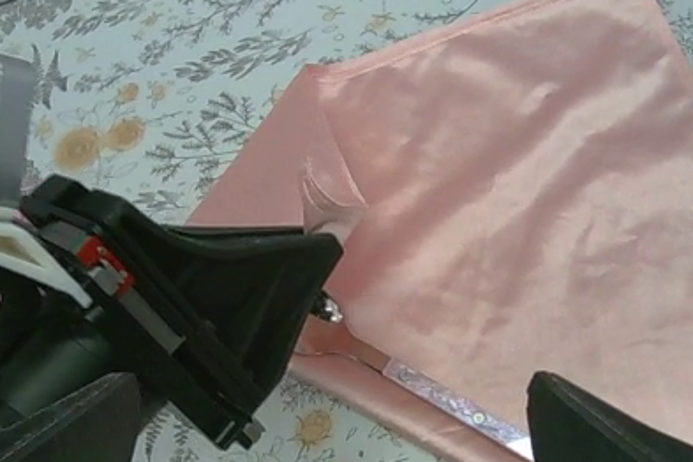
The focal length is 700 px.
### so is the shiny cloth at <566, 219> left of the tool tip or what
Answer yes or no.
No

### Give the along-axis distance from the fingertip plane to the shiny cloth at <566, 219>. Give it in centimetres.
21.2

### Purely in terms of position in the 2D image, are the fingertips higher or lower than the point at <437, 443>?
Higher

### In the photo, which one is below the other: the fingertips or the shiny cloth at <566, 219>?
The fingertips

